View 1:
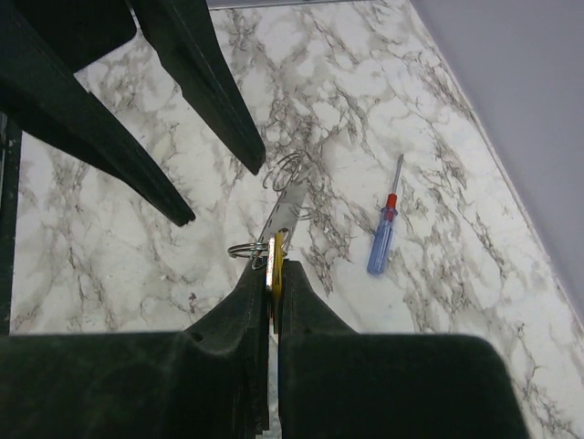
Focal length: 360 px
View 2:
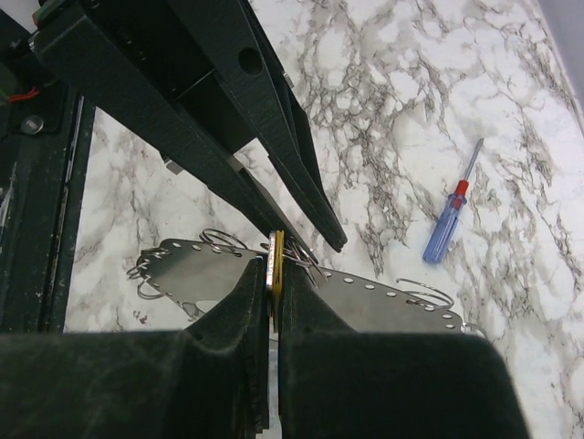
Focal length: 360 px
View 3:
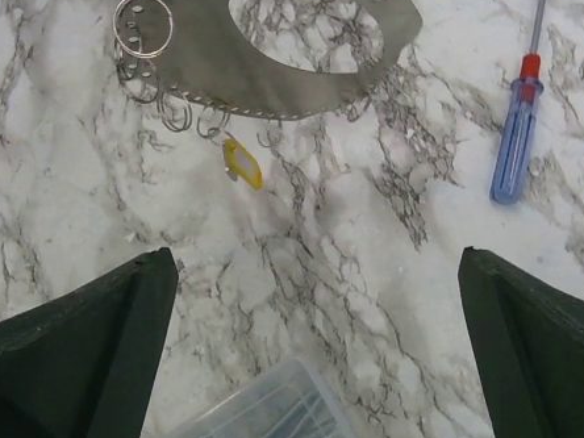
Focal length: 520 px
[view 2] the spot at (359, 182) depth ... 48.3 centimeters
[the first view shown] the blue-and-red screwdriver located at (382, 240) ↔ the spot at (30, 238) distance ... 45.8 centimeters
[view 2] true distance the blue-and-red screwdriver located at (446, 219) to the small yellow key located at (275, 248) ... 38.8 centimeters
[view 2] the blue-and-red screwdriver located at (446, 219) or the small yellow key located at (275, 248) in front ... the small yellow key
